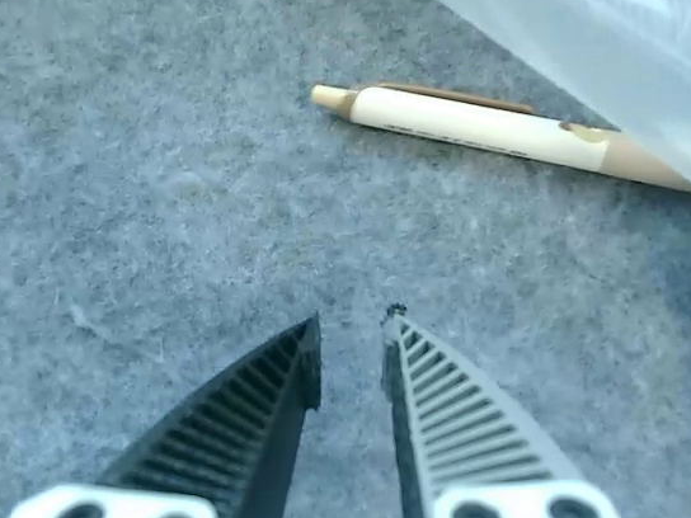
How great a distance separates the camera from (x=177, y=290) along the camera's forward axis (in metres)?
0.164

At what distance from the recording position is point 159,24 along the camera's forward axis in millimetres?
182

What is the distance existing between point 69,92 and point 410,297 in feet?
0.419

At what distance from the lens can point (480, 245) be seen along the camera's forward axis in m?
0.151

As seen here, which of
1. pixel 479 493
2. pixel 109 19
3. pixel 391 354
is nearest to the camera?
pixel 479 493

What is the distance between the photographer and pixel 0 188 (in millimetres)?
180

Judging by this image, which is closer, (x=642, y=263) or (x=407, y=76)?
(x=642, y=263)

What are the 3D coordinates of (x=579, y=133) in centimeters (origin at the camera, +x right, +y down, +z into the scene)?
(5.8, -3.1, 14.4)

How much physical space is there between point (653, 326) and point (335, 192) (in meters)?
0.087

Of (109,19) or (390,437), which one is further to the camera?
(109,19)

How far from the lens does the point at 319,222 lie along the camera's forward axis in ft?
0.525

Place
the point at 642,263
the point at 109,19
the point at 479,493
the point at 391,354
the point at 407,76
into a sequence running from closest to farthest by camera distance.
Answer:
1. the point at 479,493
2. the point at 391,354
3. the point at 642,263
4. the point at 407,76
5. the point at 109,19

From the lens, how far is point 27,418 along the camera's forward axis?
16.4 centimetres

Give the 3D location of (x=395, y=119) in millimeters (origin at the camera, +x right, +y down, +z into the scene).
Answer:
(14, -38, 155)

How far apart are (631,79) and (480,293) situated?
0.070 m

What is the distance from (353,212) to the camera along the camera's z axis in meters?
0.159

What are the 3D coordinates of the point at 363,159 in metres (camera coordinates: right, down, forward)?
(0.005, -0.028, 0.162)

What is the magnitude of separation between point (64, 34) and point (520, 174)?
6.02 inches

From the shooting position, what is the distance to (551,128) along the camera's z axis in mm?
145

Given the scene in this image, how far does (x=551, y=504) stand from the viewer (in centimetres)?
7.7

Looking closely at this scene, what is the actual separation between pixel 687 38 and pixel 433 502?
13.9 cm

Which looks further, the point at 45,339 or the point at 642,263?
the point at 45,339

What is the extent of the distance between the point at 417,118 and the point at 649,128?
0.059 m
